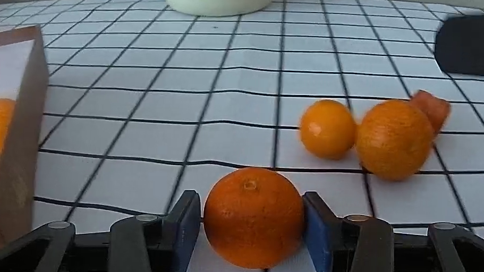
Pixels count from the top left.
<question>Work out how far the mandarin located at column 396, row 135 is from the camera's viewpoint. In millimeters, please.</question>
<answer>Roughly 176 millimeters.</answer>
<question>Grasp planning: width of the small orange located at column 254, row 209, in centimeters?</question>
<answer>Roughly 3.4 centimeters.</answer>
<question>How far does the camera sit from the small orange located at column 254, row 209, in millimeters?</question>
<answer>Roughly 124 millimeters.</answer>
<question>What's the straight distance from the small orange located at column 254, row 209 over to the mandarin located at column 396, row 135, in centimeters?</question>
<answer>Roughly 8.6 centimeters.</answer>
